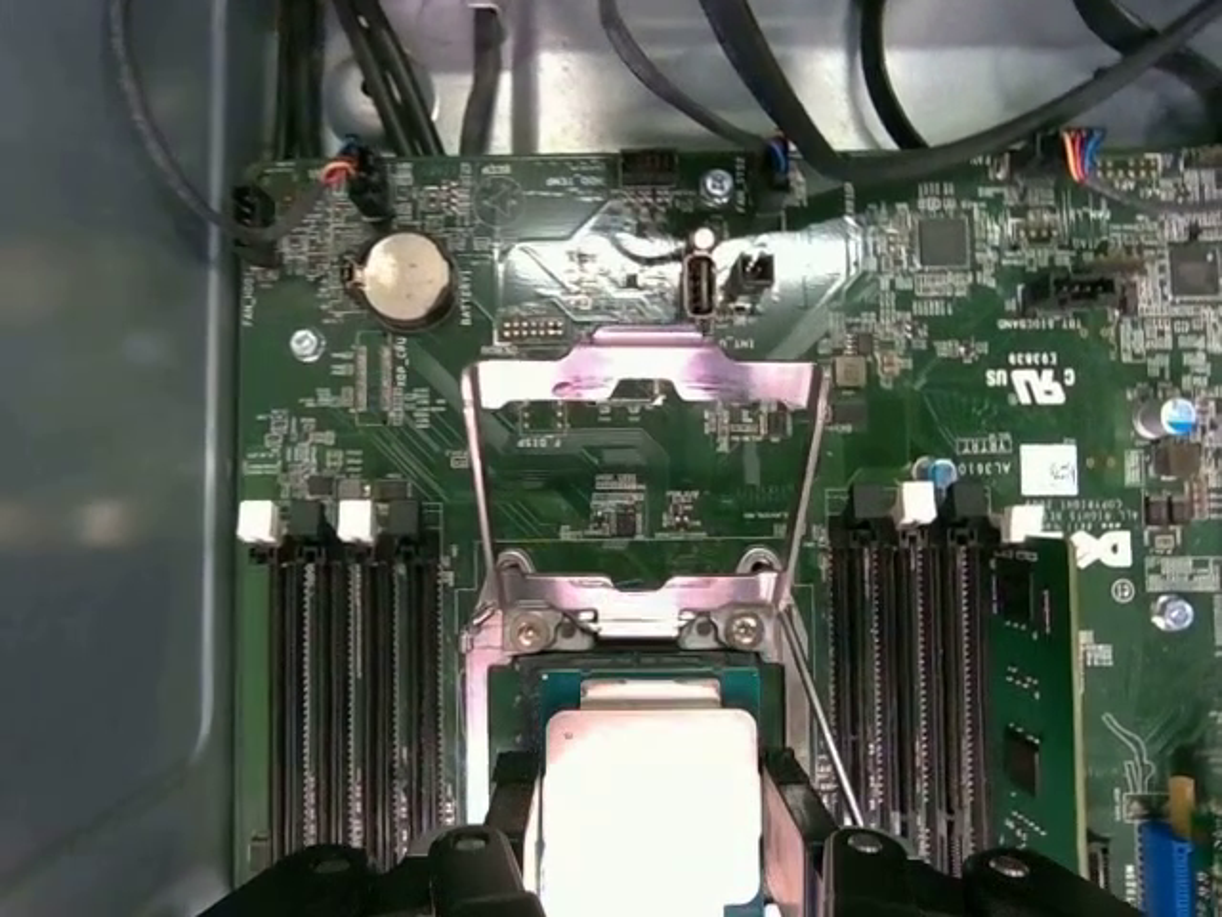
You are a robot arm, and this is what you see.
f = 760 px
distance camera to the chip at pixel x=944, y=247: 7 inches
